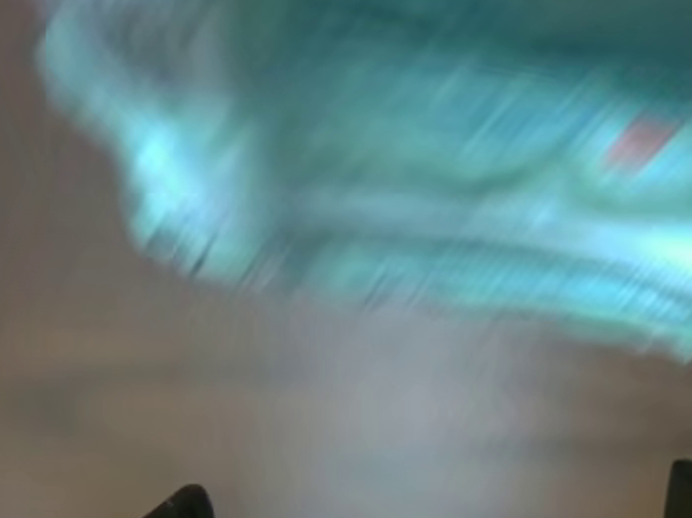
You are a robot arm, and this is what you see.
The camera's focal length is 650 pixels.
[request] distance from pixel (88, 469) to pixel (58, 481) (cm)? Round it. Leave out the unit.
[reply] 2
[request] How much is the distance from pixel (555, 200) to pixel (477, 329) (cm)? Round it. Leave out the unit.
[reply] 7
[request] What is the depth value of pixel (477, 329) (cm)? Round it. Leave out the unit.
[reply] 14
